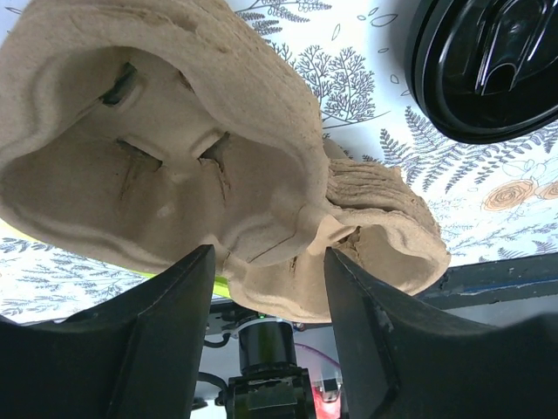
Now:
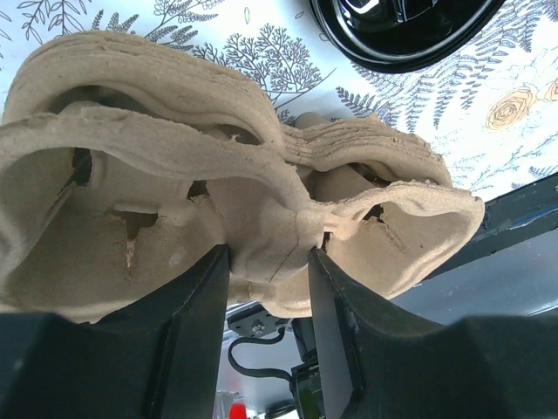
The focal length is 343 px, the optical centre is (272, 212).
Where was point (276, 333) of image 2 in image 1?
[220, 338]
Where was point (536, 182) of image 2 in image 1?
[498, 261]
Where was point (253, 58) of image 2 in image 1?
[321, 74]
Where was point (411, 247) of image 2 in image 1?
hidden
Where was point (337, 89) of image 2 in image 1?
[382, 130]
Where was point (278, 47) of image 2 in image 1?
[349, 73]
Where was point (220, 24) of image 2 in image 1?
[306, 30]
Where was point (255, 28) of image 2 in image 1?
[337, 47]
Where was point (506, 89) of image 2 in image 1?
[515, 177]
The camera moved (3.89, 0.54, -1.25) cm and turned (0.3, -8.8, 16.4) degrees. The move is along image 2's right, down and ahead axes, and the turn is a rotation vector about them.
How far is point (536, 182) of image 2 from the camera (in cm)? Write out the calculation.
Match in image 1: (498, 261)
Lens distortion: small
Corrected for the turn = (498, 261) rotated by (-0.3, 8.8, -16.4) degrees = (588, 187)
Parallax in x = 588 − 536 = 52 px
Pixels from centre = 588 − 272 = 316 px
Depth = (focal length × move right − pixels from centre × move ahead) ÷ parallax = (343 × 3.89 − 316 × (-1.25)) ÷ 52 = (1334.27 − (-395)) ÷ 52 = 1729.27 ÷ 52 = 33.3 cm
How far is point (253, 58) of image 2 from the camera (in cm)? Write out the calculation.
Match in image 1: (321, 74)
Lens distortion: small
Corrected for the turn = (321, 74) rotated by (-0.3, 8.8, -16.4) degrees = (333, 57)
Parallax in x = 333 − 253 = 80 px
Pixels from centre = 333 − 272 = 61 px
Depth = (focal length × move right − pixels from centre × move ahead) ÷ parallax = (343 × 3.89 − 61 × (-1.25)) ÷ 80 = (1334.27 − (-76.25)) ÷ 80 = 1410.52 ÷ 80 = 17.6 cm
